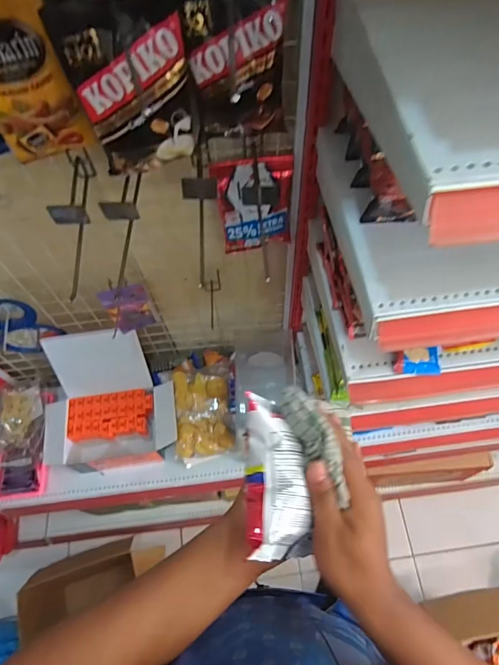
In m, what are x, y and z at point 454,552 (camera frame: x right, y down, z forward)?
(0.803, 0.862, 1.536)

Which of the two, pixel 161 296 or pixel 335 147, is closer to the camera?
pixel 335 147

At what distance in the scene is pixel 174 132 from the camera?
22.73 inches

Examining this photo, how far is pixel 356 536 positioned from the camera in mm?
335

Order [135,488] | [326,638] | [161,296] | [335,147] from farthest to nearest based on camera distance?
[135,488] → [161,296] → [335,147] → [326,638]

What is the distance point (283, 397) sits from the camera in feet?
1.221

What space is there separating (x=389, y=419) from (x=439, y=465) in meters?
0.421

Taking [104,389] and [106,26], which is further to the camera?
[104,389]

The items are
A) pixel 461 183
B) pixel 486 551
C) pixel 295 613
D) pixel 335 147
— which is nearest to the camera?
pixel 461 183

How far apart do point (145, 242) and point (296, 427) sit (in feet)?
2.167

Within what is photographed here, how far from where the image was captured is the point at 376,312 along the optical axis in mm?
476

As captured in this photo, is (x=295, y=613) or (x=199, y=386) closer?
(x=295, y=613)

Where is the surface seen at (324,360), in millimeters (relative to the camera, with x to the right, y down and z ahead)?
(150, 59, 833)

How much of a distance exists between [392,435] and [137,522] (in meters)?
0.978

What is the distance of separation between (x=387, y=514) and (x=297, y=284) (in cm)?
97.1

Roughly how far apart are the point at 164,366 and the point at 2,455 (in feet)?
1.632

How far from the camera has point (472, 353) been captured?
0.640m

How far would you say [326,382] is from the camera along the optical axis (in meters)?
0.811

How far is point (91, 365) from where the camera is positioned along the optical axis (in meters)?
1.153

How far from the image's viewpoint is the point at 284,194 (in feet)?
2.486

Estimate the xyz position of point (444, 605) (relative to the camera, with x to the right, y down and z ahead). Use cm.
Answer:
(50.1, 69.9, 99.5)

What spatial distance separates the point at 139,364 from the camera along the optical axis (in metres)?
1.156

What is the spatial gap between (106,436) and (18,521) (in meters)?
0.517
